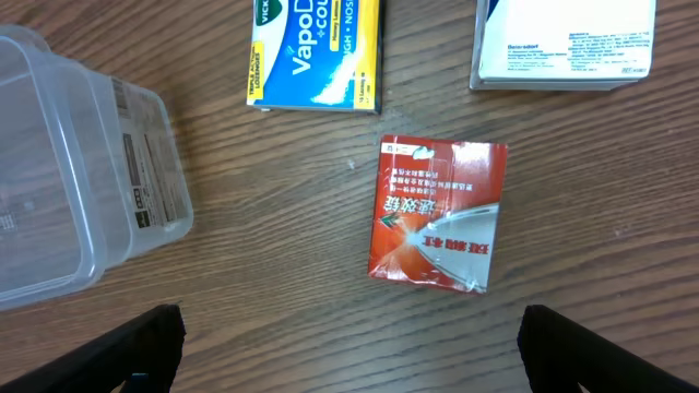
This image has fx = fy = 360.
Question: Can you confirm the container @ column 95, row 203 lies to the right of the end effector? True or false?
Answer: false

Question: How far would my fingertips travel in a straight line to get to the red box @ column 440, row 175?
Answer: 12.8 cm

Question: How much more must the gripper move forward for its fingers to be level with the container @ column 95, row 203?
Answer: 7.9 cm

